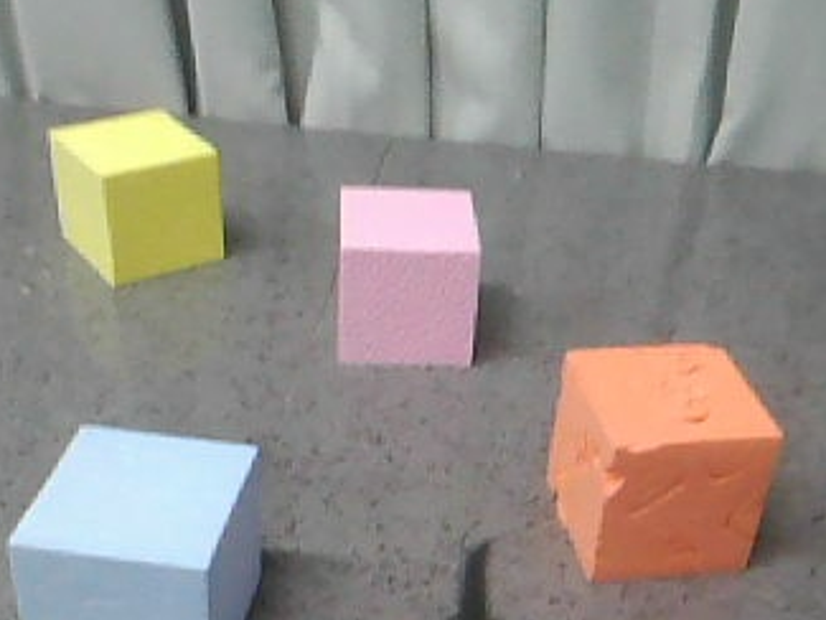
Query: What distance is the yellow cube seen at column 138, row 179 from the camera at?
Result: 58.0 centimetres
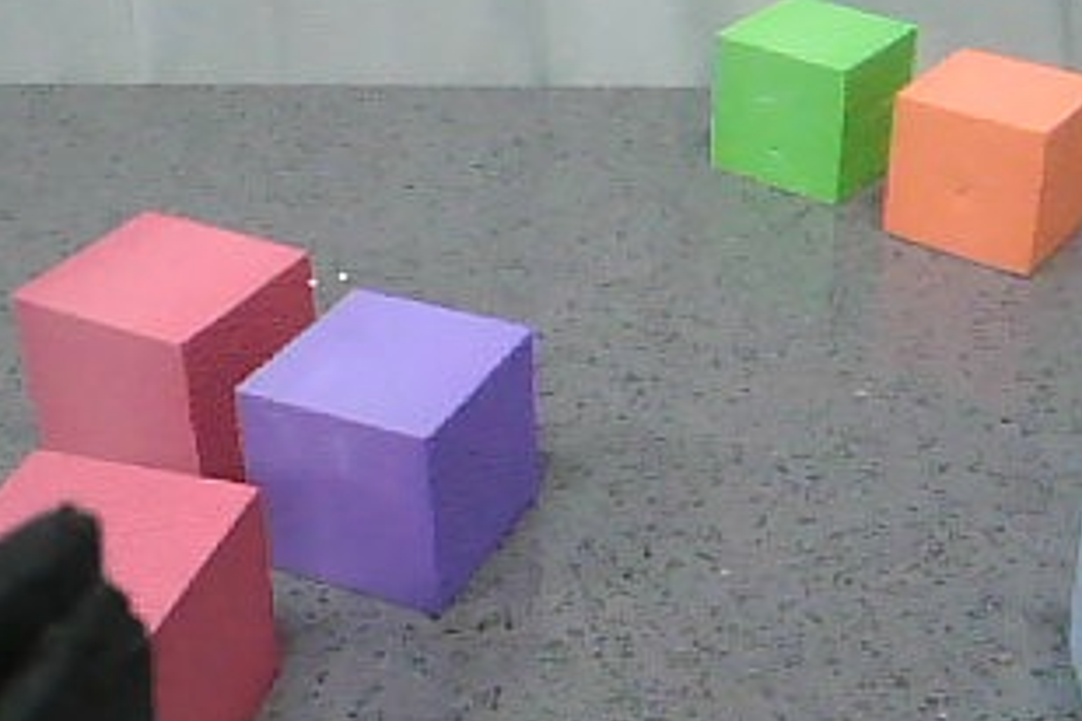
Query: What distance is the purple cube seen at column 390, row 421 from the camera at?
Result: 45.2 centimetres
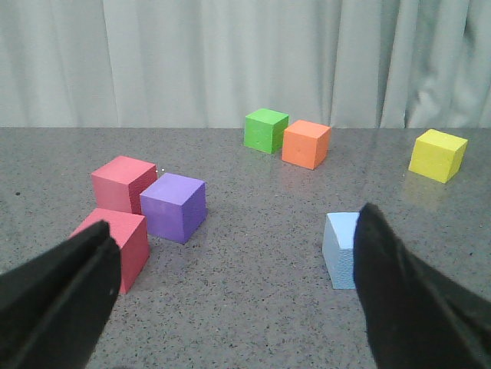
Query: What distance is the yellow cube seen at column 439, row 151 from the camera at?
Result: 60.5 centimetres
